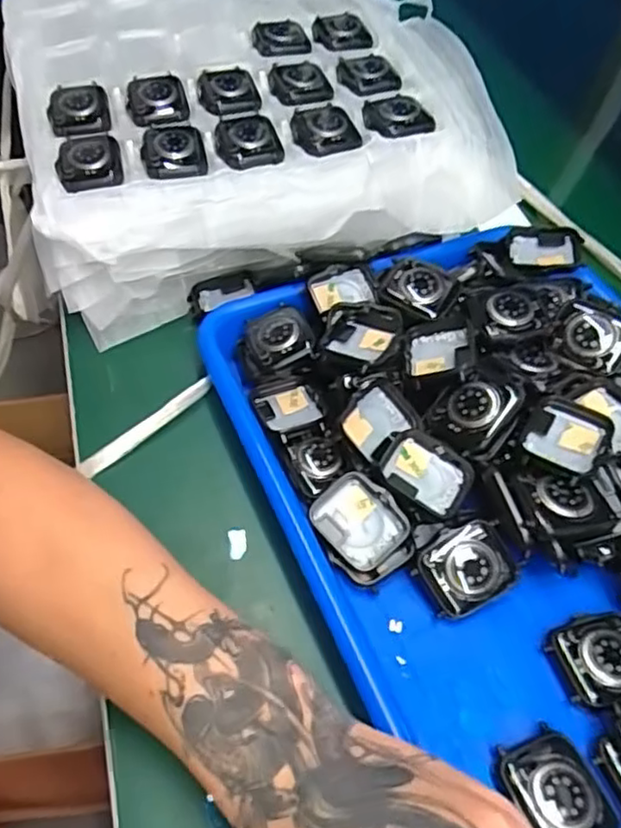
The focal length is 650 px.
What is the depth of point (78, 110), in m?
0.425
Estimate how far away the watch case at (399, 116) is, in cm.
41.7
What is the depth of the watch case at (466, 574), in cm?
30.9
